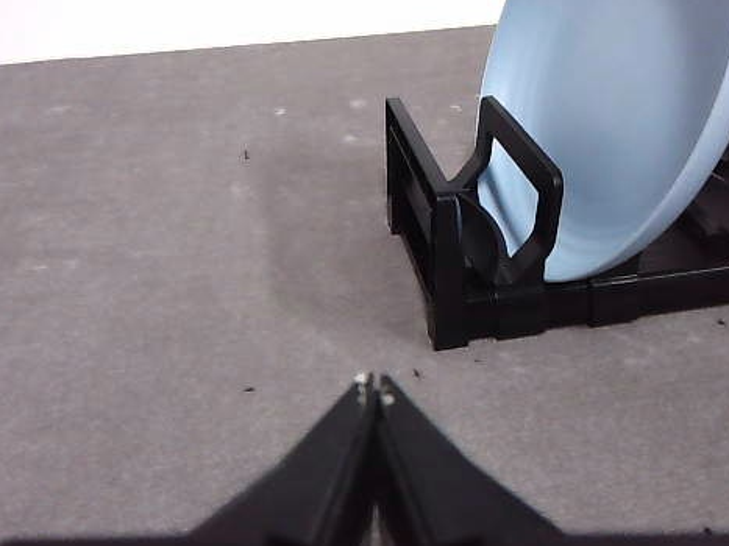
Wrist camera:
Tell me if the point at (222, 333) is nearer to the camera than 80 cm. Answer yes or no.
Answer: yes
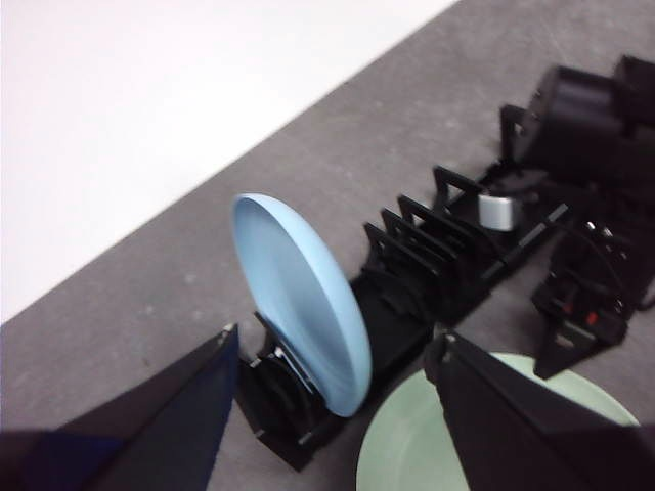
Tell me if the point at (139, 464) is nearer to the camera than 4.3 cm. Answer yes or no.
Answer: no
